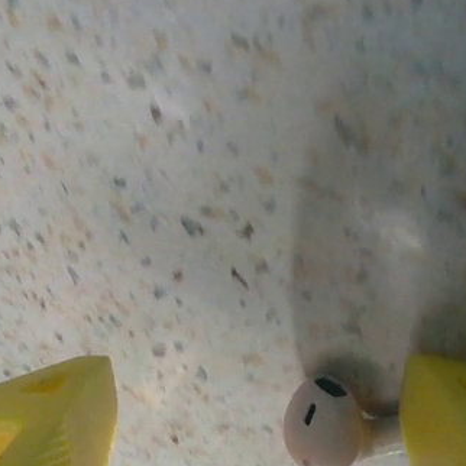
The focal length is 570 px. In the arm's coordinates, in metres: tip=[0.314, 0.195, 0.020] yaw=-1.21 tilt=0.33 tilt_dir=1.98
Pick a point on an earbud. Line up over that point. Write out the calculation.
Earbud: at (329, 434)
Where the gripper would land: (277, 337)
Offset right in the image: about 0.012 m
Offset up in the image: about -0.012 m
Image right, in the arm's axes = (cos(yaw), sin(yaw)) = (cos(-1.21), sin(-1.21)) = (0.353, -0.936)
Image up, in the arm's axes = (-sin(yaw), cos(yaw)) = (0.936, 0.353)
Move = offset right * image right + offset up * image up = 0.012 * (0.353, -0.936) + (-0.012) * (0.936, 0.353) = (-0.007, -0.015) m
Target = tip + move = (0.314, 0.195) + (-0.007, -0.015) = (0.307, 0.180) m
Distance to move = sqrt((-0.007)^2 + (-0.015)^2) = 0.017 m
Already lined up (within 0.02 m)? 0.017 < 0.02, so yes
